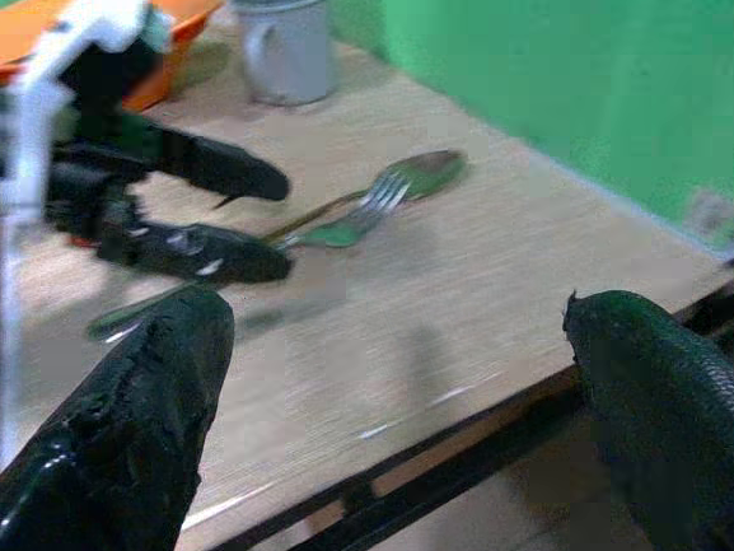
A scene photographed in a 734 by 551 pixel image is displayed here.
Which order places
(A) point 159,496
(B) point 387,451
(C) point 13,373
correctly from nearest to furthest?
(A) point 159,496 < (B) point 387,451 < (C) point 13,373

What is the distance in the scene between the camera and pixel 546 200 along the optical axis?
0.295m

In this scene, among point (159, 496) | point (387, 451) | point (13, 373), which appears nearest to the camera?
point (159, 496)

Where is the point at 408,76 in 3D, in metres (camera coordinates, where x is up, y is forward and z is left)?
(0.172, 0.446, -0.036)

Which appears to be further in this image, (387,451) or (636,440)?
(387,451)

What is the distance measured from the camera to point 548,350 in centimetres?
21.9

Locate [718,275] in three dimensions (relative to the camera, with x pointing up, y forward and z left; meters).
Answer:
(0.000, 0.238, -0.162)

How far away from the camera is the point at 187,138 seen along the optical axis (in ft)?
0.812

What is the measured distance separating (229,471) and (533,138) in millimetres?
268

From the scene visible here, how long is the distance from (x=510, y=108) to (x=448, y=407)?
0.224 meters

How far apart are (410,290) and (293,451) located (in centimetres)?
9.6

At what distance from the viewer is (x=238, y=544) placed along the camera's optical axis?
177 mm

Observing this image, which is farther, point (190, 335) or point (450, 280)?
point (450, 280)

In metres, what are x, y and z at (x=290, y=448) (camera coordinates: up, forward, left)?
(-0.067, 0.199, 0.030)

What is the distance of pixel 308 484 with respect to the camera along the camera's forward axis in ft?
0.618

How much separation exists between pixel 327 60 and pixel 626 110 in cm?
24.3

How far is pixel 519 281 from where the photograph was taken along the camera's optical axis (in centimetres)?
25.0

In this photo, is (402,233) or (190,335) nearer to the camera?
(190,335)

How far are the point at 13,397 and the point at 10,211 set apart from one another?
9.2cm

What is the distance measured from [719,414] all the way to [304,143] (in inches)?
13.51

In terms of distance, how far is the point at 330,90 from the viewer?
0.433 metres

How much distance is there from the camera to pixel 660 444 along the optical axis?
0.072 meters

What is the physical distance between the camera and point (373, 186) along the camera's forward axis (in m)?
0.313
